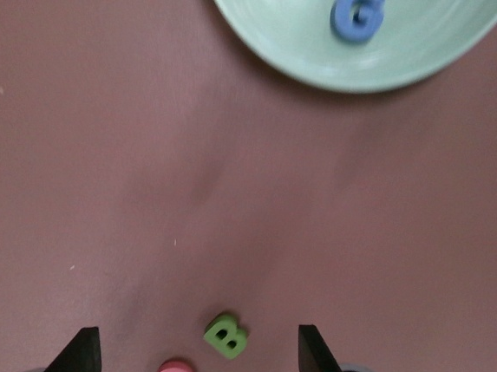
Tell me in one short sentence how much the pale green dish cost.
I can't tell its price from a photo.
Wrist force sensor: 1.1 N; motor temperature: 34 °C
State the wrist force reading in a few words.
1.1 N
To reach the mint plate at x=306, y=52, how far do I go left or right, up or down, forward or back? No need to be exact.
3 in to the right, then 6 in up, then 2 in forward.
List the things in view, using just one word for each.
Dish, letters, gripper, table
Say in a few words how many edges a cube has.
Twelve edges
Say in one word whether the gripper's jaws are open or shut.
Open
